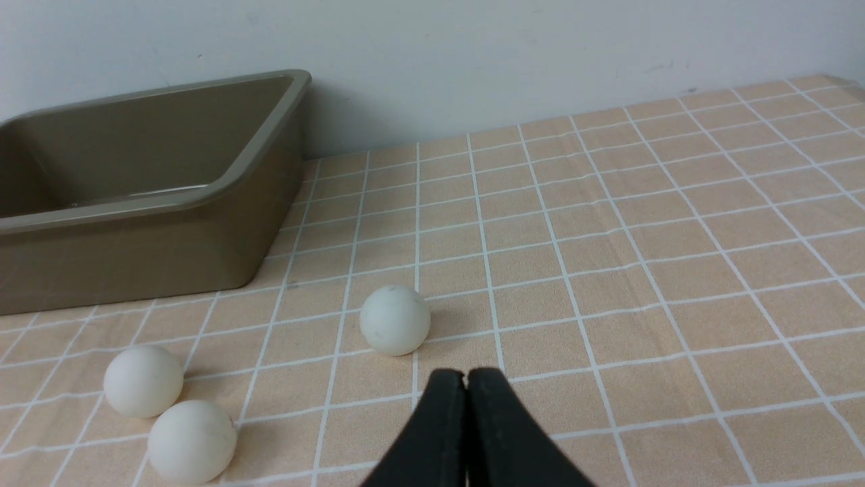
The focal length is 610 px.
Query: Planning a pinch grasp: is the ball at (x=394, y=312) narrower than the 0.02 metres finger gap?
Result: No.
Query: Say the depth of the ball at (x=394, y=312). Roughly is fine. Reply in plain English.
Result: Relative to the camera, the ball at (x=394, y=312) sits at a depth of 0.33 metres.
